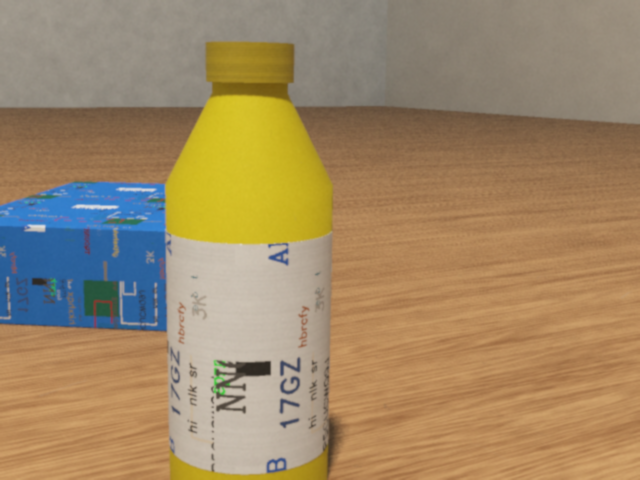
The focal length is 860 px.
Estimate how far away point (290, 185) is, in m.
0.278
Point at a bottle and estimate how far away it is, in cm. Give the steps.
Location: (249, 280)
Edge pixels: (166, 260), (331, 260)
Size in the image = 331 - 166 = 165 px
Actual size ≈ 5.6 cm
Distance = focal length * actual size / size in the image = 860 * 5.6 / 165 = 29.2 cm
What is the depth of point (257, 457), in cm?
29.0
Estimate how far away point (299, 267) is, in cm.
28.3
